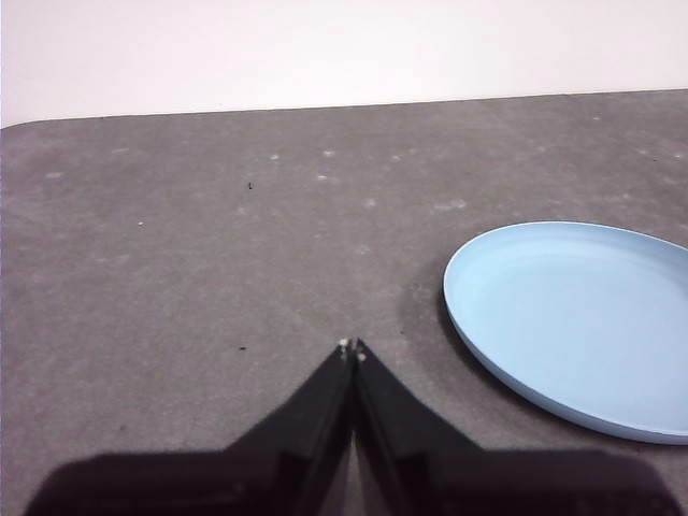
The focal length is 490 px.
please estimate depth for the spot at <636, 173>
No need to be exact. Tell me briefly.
Measured from the camera, the spot at <636, 173> is 54 cm away.

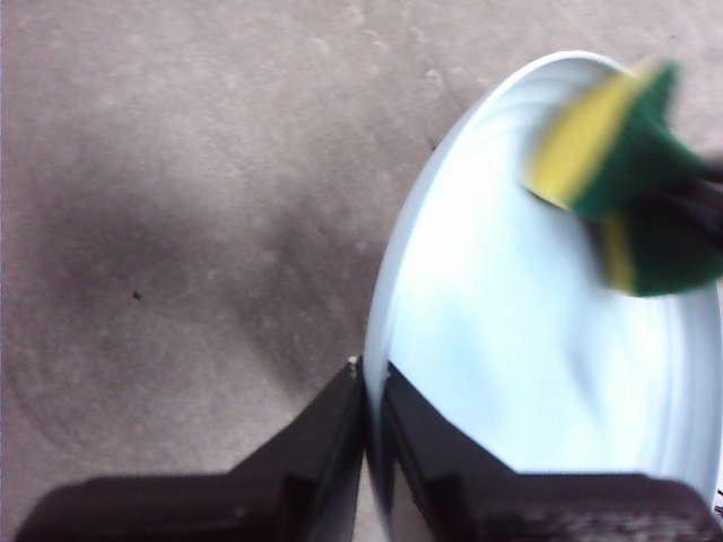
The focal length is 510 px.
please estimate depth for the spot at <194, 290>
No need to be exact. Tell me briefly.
Measured from the camera, the spot at <194, 290> is 25 cm away.

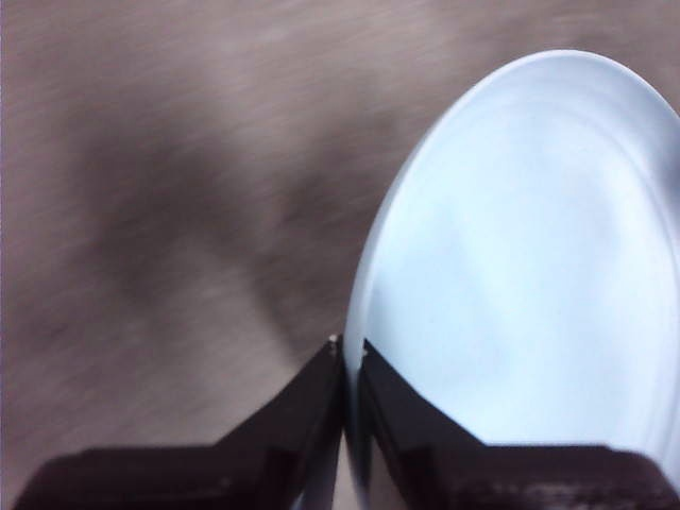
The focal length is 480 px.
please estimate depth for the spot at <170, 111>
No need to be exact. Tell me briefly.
Measured from the camera, the spot at <170, 111> is 25 cm away.

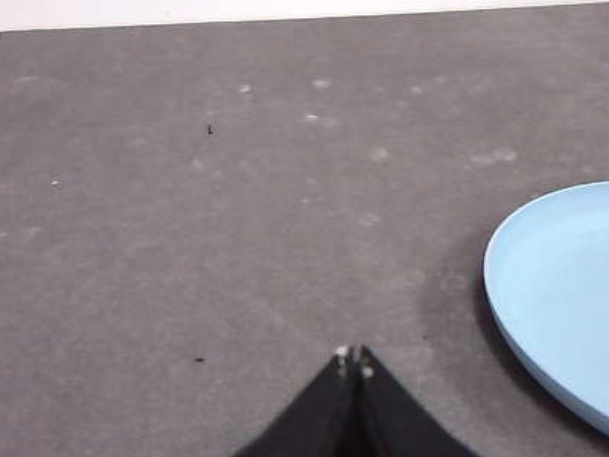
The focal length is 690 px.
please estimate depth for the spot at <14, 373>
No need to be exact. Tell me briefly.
Measured from the camera, the spot at <14, 373> is 30 cm away.

